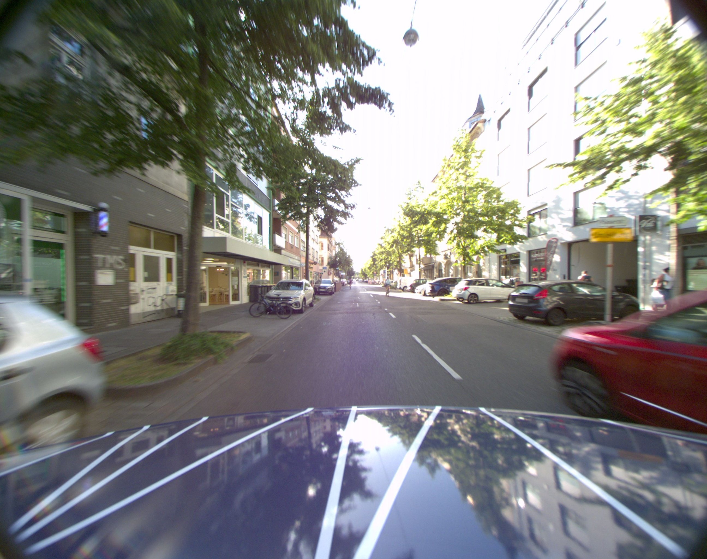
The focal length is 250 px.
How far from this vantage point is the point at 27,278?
4.99 m

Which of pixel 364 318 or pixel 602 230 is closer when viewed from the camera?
pixel 602 230

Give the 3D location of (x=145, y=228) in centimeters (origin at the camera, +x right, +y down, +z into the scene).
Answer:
(-657, -168, 780)

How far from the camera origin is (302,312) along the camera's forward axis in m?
11.3

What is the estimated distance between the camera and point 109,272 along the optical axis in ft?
21.7

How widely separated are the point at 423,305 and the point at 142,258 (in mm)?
13508

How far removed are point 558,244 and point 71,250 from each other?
2139 centimetres

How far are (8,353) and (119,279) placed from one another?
21.2 feet

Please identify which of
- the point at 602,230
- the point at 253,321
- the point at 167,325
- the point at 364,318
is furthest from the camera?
the point at 364,318

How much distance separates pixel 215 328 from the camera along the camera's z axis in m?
8.15

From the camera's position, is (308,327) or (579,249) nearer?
(308,327)

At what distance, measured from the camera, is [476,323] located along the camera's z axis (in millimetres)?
9345

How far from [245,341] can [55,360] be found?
4131 mm

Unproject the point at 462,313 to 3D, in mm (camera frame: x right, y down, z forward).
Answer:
(5205, 1495, 11997)

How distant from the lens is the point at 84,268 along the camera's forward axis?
6068 mm

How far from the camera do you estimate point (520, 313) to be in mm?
8402

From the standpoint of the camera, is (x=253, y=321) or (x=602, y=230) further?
(x=253, y=321)

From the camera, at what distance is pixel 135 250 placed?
25.4ft

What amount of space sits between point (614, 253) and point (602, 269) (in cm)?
114

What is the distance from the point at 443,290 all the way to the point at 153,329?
17360 mm

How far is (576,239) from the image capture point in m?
14.0

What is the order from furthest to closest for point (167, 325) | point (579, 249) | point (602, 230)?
point (579, 249), point (167, 325), point (602, 230)

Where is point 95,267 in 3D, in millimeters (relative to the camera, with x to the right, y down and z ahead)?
(-6556, -360, 6264)
